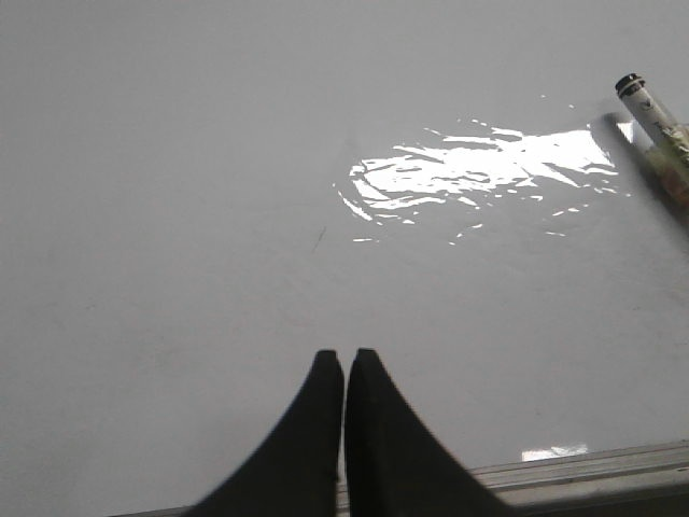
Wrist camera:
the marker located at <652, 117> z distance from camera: 29 centimetres
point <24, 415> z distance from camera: 27 centimetres
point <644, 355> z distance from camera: 27 centimetres
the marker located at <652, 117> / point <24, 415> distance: 36 centimetres
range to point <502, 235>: 29 centimetres
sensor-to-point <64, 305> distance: 29 centimetres
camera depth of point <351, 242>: 30 centimetres
